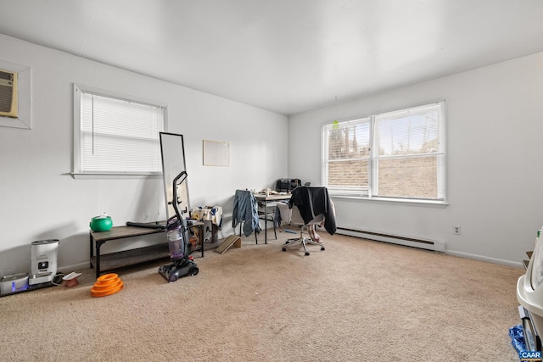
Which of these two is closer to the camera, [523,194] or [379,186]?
[523,194]

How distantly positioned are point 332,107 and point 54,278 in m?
5.03

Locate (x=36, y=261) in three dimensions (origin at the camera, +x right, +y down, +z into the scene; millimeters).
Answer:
(-2460, 842, 2354)

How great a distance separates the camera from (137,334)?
5.42ft

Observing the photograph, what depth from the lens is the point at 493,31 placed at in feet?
7.59

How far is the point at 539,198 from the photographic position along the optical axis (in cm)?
273

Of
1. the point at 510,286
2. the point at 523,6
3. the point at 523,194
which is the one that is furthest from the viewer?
the point at 523,194

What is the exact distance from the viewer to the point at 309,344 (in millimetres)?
1539

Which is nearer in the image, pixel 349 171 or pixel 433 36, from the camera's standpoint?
pixel 433 36

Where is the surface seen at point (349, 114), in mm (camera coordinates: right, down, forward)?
(1550, -1324, 4449)

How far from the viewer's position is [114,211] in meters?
3.04

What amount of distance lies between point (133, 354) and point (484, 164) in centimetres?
434

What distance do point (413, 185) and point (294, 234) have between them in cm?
229

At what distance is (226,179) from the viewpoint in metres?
4.34

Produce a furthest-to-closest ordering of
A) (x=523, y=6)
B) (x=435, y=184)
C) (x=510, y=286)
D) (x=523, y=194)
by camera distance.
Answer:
1. (x=435, y=184)
2. (x=523, y=194)
3. (x=510, y=286)
4. (x=523, y=6)

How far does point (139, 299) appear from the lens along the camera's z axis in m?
2.12

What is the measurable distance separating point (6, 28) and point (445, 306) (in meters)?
4.98

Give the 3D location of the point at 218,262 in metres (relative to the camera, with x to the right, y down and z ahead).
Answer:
(-0.73, 1.11, 3.08)

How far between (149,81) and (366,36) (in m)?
3.00

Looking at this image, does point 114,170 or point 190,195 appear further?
point 190,195

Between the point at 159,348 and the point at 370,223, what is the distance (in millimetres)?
3717

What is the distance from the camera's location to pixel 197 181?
3900 mm

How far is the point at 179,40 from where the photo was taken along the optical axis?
247cm
